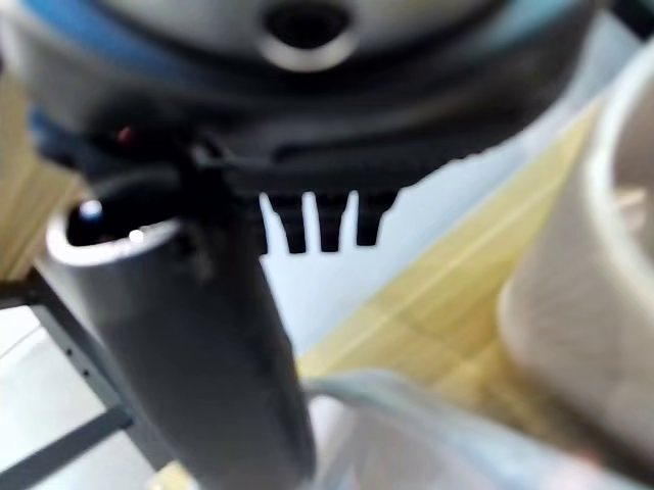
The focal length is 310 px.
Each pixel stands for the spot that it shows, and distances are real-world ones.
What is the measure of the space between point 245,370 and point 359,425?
0.139m

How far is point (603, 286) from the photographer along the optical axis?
0.348 feet

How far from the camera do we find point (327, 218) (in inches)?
5.48

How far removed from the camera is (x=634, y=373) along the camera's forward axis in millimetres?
103

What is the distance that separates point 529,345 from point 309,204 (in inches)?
6.46

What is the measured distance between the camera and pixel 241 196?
6.1 centimetres

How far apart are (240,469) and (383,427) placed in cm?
11.4

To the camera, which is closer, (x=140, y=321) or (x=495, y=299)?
(x=140, y=321)

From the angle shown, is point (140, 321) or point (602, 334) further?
point (602, 334)

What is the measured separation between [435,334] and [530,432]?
0.067 meters

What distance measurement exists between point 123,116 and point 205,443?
0.068m

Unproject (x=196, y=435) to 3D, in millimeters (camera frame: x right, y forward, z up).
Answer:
(-29, 68, -40)

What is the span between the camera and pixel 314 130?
0.048 metres

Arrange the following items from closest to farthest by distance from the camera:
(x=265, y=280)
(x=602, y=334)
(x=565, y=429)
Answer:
(x=265, y=280) < (x=602, y=334) < (x=565, y=429)

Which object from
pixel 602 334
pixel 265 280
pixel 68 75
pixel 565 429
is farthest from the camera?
pixel 565 429

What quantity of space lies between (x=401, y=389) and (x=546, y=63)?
169mm

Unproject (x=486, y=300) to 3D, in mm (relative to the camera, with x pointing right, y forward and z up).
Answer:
(94, 181, -26)

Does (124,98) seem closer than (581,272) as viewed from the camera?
Yes

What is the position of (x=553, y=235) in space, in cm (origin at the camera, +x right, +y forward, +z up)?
(9.8, 13.4, 0.9)

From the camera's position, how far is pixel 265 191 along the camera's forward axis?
0.062m

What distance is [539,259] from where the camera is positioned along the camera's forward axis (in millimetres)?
140

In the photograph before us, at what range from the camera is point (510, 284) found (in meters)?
0.171

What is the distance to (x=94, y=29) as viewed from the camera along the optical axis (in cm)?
3.6
